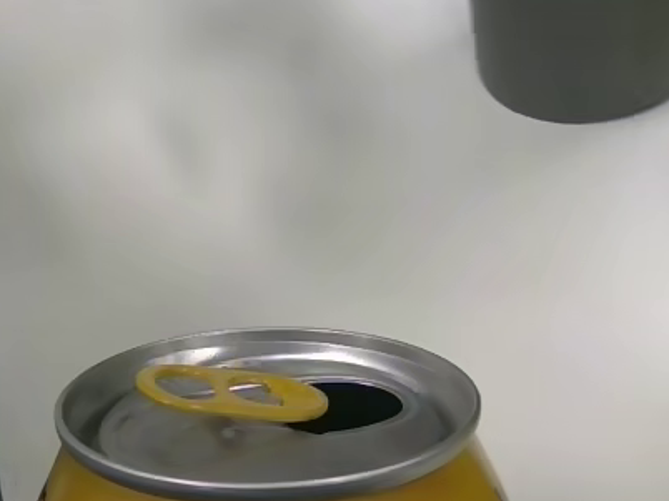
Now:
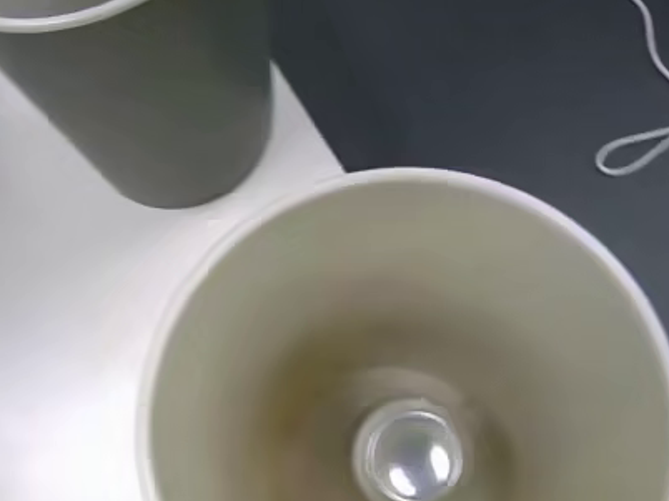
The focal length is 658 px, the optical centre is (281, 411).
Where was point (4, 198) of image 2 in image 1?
[373, 141]
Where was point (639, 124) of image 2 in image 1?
out of view
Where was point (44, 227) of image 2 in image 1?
[422, 162]
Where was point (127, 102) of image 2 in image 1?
out of view
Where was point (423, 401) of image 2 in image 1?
out of view
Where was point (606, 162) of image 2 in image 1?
out of view
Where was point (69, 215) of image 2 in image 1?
[452, 150]
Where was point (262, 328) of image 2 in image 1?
out of view
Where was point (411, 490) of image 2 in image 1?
out of view
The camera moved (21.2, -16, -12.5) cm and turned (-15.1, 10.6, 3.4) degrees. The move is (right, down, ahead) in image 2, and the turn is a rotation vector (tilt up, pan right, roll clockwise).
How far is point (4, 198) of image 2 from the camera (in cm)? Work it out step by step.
Same point in image 1: (373, 141)
Lens distortion: small
Without the rotation = (373, 141) rotated by (15.1, -10.6, -3.4) degrees = (231, -92)
Disparity in y = -92 - 198 = -290 px
Pixels from centre = -92 - 411 = -503 px
Depth = (focal length * move down - pixels from centre * move ahead) / disparity = (658 * (-16) - (-503) * (-12.5)) / (-290) = (-10528 - 6287.5) / (-290) = -16815.5 / (-290) = 58.0 cm
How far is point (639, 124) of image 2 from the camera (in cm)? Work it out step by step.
Same point in image 1: out of view, so can't triangulate
Depth ~ 57.5 cm
